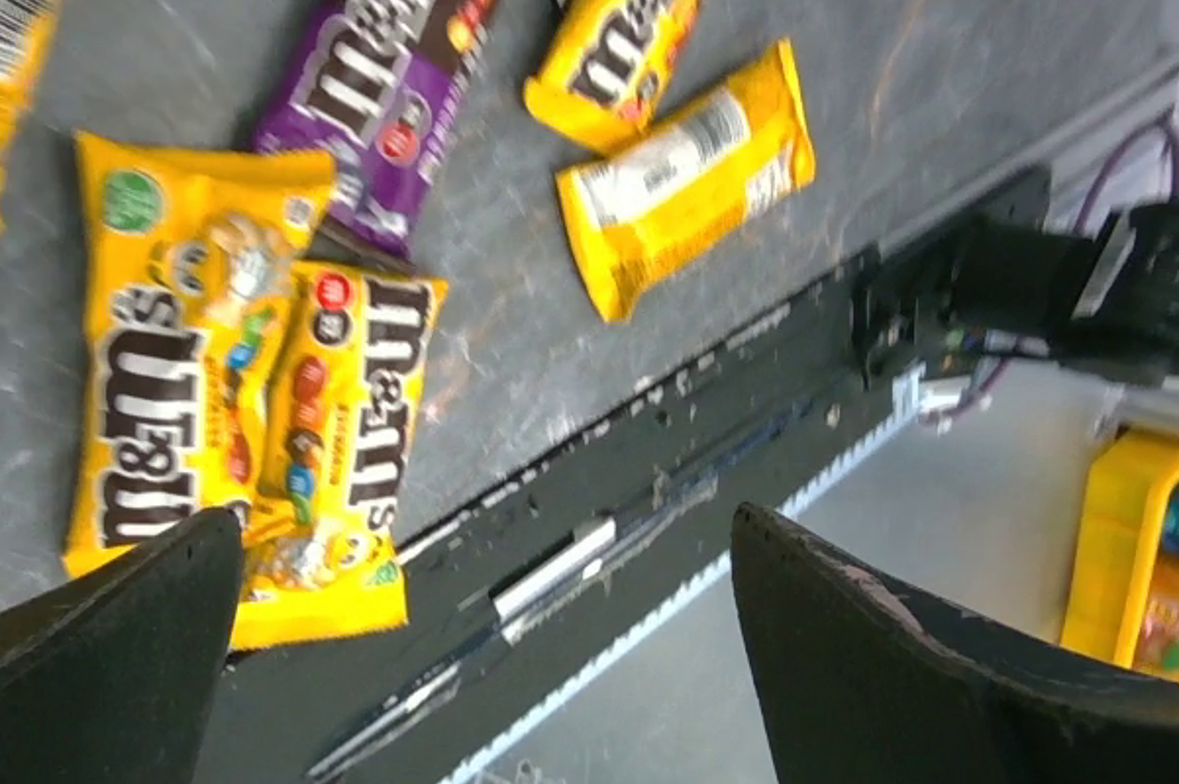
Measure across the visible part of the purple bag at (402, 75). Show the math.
Physical size: about 4.8 cm
Opposite edges: (305, 39), (461, 98)
Size in pixels = sqrt((461 - 305)^2 + (98 - 39)^2) = 167 px
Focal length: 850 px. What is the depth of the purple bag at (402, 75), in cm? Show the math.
Distance from the camera = focal length * physical size / size in pixels = 850 * 4.8 / 167 = 24.4 cm
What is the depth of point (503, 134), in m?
0.29
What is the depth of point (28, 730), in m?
0.08
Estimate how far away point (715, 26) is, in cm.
33.7
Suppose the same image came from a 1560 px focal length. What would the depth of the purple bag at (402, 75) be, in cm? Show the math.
Distance from the camera = focal length * physical size / size in pixels = 1560 * 4.8 / 167 = 44.8 cm
